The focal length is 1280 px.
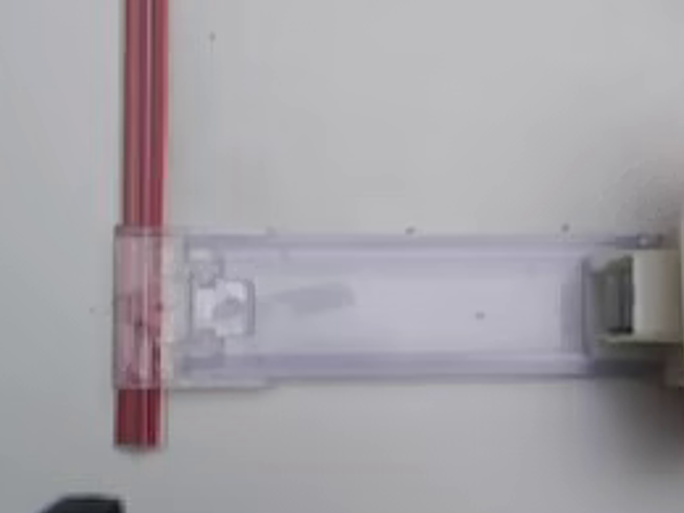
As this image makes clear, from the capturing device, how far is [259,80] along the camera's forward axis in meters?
0.319

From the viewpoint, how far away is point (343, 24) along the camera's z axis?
0.321 metres

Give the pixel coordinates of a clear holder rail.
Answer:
[377,303]

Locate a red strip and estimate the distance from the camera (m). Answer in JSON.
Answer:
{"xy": [143, 109], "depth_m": 0.317}

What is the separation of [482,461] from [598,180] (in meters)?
0.075

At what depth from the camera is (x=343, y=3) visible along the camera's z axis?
0.321 metres

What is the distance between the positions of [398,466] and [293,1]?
11.7 cm

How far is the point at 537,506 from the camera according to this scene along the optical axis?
31.0 centimetres

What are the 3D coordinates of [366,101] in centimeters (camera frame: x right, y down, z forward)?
(0.6, -3.8, 31.9)

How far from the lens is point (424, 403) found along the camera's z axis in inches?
12.26

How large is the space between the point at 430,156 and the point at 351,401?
63 millimetres

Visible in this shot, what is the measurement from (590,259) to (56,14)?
143mm

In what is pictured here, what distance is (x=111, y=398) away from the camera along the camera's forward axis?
0.311 metres

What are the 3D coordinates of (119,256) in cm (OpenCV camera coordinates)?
(-5.3, 0.0, 31.3)

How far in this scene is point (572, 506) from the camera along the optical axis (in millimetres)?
310

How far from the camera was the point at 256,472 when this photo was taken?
0.310m
